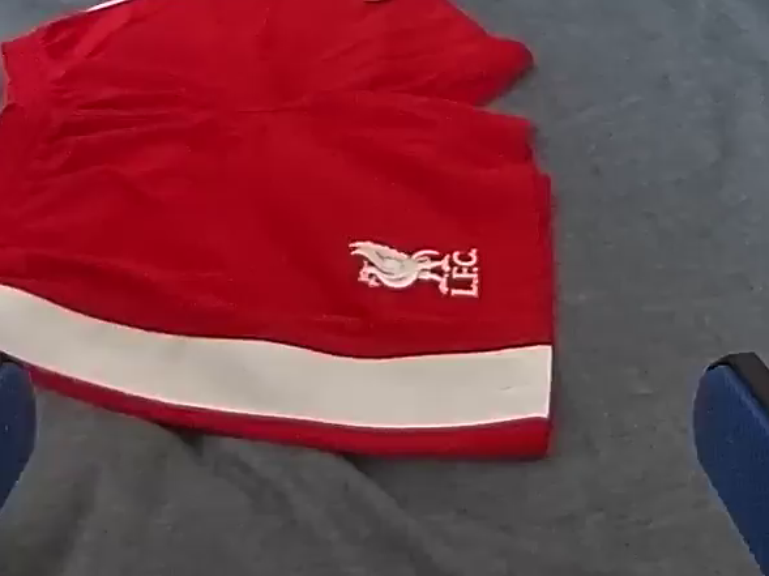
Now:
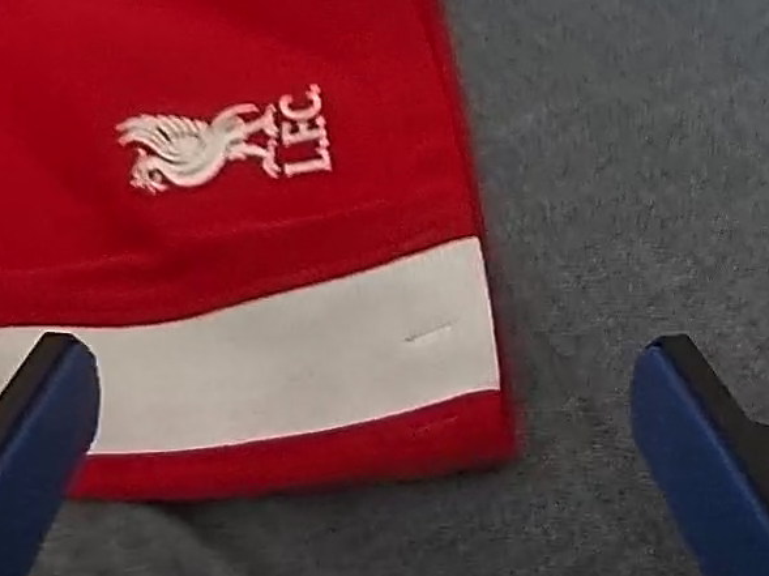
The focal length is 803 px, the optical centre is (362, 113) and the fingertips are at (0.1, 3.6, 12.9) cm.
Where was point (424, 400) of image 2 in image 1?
[505, 418]
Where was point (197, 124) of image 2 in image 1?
[401, 254]
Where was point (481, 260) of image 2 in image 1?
[550, 357]
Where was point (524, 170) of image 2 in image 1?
[577, 321]
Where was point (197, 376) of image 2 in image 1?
[377, 389]
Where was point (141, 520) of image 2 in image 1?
[327, 459]
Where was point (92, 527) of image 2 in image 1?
[295, 457]
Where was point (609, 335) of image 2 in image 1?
[603, 408]
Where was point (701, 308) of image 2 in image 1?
[653, 407]
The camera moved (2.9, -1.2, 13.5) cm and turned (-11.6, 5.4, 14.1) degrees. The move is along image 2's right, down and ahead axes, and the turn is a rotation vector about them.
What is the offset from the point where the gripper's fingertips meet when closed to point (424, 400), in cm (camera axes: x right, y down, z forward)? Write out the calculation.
In image 1: (505, 418)
Lens distortion: too large to triangulate
Depth ≈ 13.2 cm
Right of the camera ≈ 1.1 cm
Down from the camera ≈ 5.0 cm
From the fingertips = (right, down, depth) - fingertips = (1.1, 5.0, 13.2) - (0.1, 3.6, 12.9) = (1.0, 1.4, 0.3) cm
Between the fingers? maybe
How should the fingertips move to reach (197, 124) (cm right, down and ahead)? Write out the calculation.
In image 1: (401, 254)
Lens distortion: small
Without the rotation = (401, 254) rotated by (11.6, -5.4, -14.1) degrees = (339, 87)
Disparity in x = 339 - 197 = 142 px
Pixels from centre = 339 - 362 = -23 px
Depth = (focal length × move right - pixels from centre × move ahead) / disparity = (803 × 2.9 - (-23) × 13.5) / 142 = (2328.7 - (-310.5)) / 142 = 2639.2 / 142 = 18.6 cm
Right of the camera = (x - centre x) × depth / focal length = (197 - 362) × 18.6 / 803 = -3.8 cm
Down from the camera = (y - centre y) × depth / focal length = (124 - 113) × 18.6 / 803 = 0.3 cm
From the fingertips = (right, down, depth) - fingertips = (-3.8, 0.3, 18.6) - (0.1, 3.6, 12.9) = (-3.9, -3.3, 5.7) cm
Between the fingers? no
